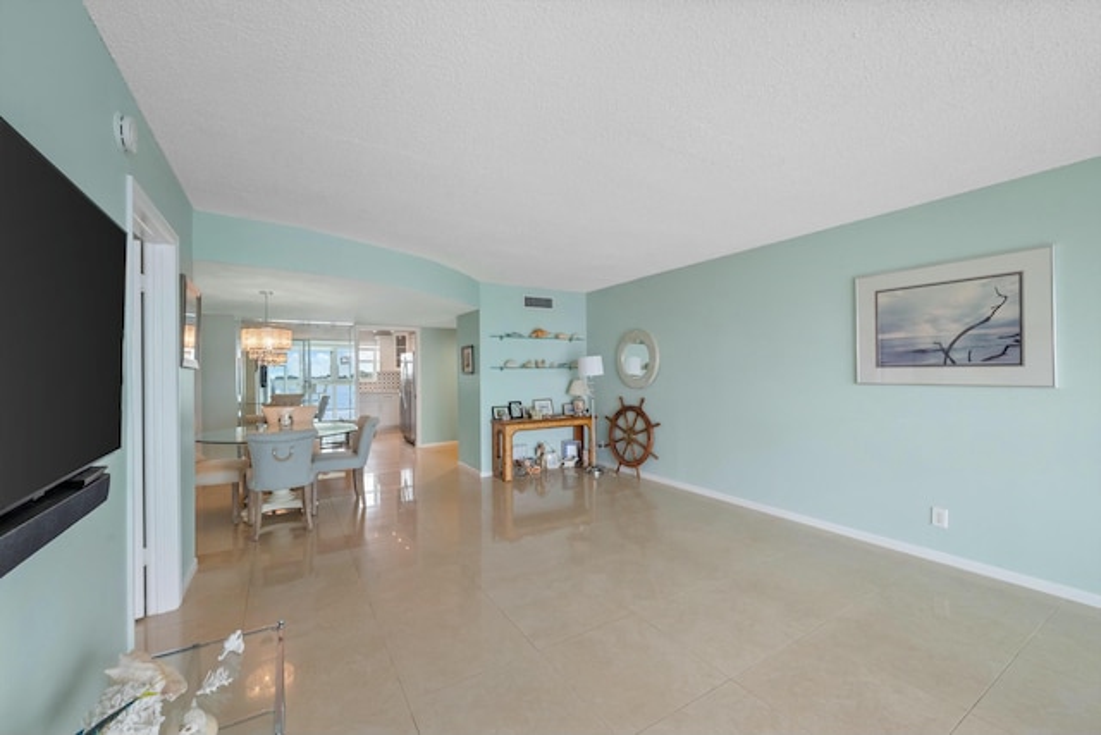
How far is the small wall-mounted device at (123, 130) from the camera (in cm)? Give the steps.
Opposite edges: (123, 114), (127, 153)
True span ≈ 14.8 cm
Apparent span = √((127 − 123)² + (153 − 114)²) = 39 px
Focal length ≈ 430 px
Distance = focal length × true span ÷ apparent span = 430 × 14.8 ÷ 39 = 163.2 cm
